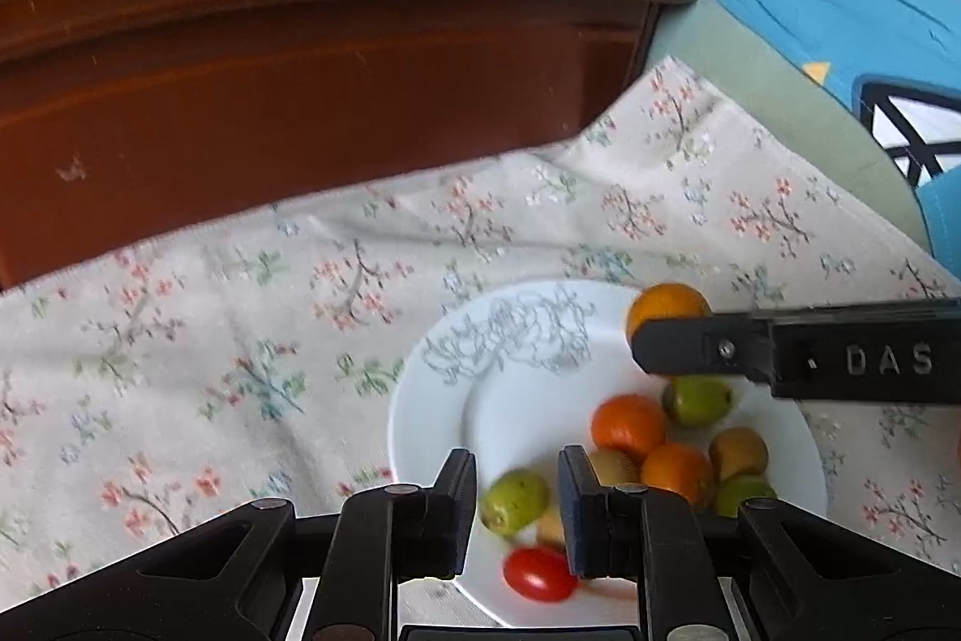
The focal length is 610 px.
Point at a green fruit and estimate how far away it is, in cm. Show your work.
Position in the image: (513, 501)
Edges: (481, 522), (545, 482)
Size in pixels = √((545 − 481)² + (522 − 482)²) = 75 px
True size ≈ 2.8 cm
Depth = focal length × true size ÷ size in pixels = 610 × 2.8 ÷ 75 = 22.8 cm
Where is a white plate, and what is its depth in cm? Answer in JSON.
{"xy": [509, 377], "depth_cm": 28.4}
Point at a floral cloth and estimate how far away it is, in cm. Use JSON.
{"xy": [171, 380], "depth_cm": 24.3}
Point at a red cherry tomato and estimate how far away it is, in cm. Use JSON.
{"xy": [536, 574], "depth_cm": 19.4}
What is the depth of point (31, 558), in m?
0.168
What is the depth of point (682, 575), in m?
0.076
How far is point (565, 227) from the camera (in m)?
0.382
